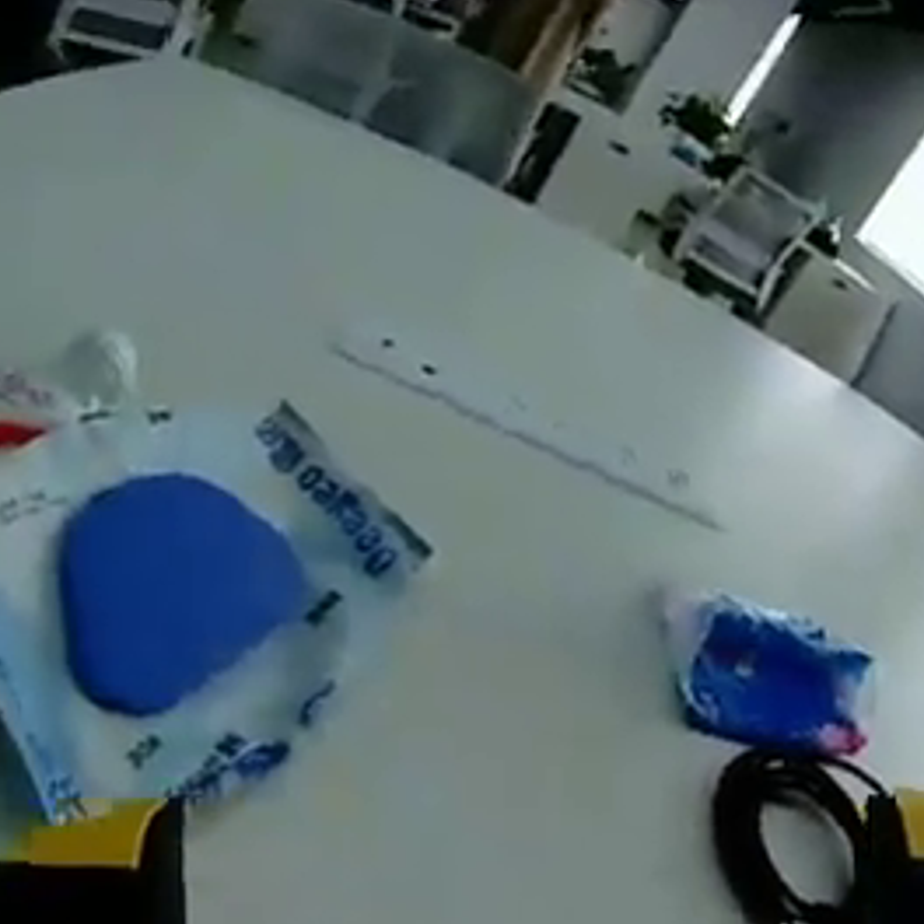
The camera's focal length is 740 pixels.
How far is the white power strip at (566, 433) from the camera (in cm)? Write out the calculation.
True span ~ 28.2 cm
Edge pixels: (347, 330), (704, 499)
Span in the image = sqrt((704 - 347)**2 + (499 - 330)**2) = 395 px
Distance = focal length * true span / span in the image = 740 * 28.2 / 395 = 52.8 cm
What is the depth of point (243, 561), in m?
0.26
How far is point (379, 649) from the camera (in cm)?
29.2
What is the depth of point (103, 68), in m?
0.68
